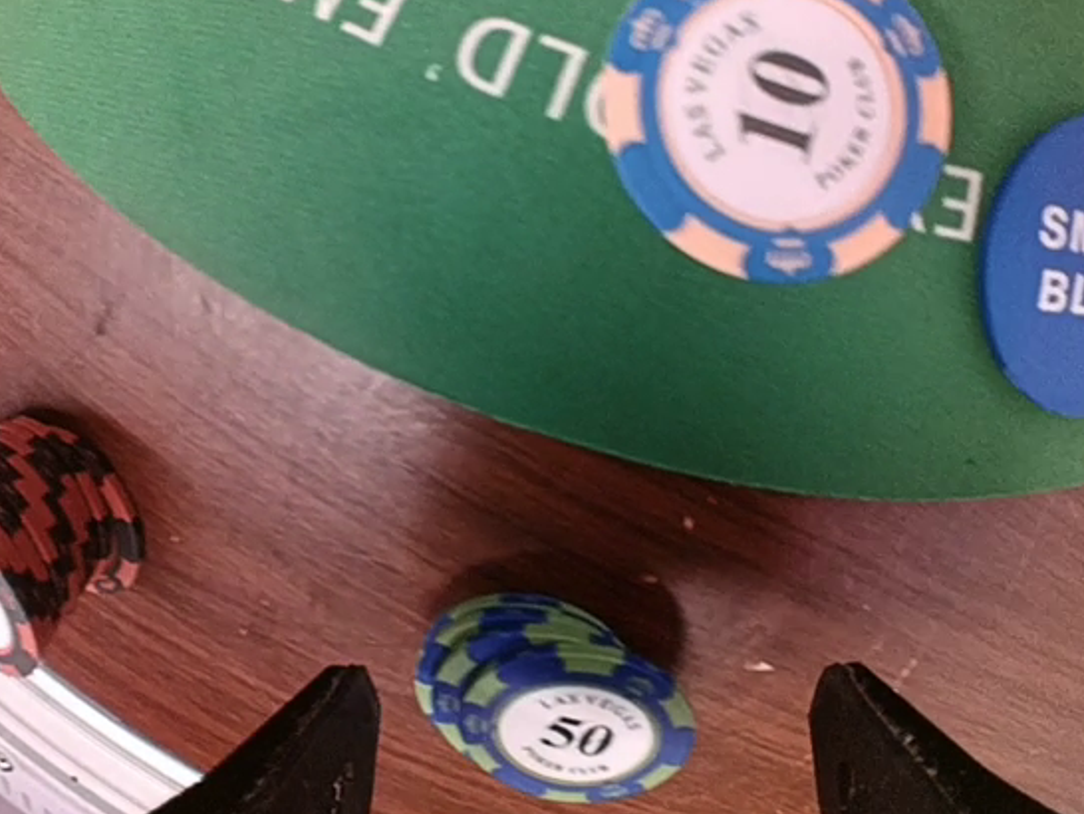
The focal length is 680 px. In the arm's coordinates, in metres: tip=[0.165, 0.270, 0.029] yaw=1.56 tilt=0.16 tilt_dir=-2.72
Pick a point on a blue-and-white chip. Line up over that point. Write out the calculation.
Blue-and-white chip: at (779, 102)
Going straight down, the gripper lands at: (595, 696)
Error right in the picture ≈ 0.021 m
Error up in the picture ≈ 0.085 m
Picture right, in the arm's axes = (cos(yaw), sin(yaw)) = (cos(1.56), sin(1.56)) = (0.011, 1.000)
Picture up, in the arm's axes = (-sin(yaw), cos(yaw)) = (-1.000, 0.011)
Move = error right · picture right + error up · picture up = 0.021 · (0.011, 1.000) + 0.085 · (-1.000, 0.011) = (-0.085, 0.022) m
New position = tip + move = (0.165, 0.270) + (-0.085, 0.022) = (0.080, 0.292) m
Distance to move = √((-0.085)² + 0.022²) = 0.088 m
Lined up to begin with (within 0.02 m)? 0.088 ≥ 0.02, so no
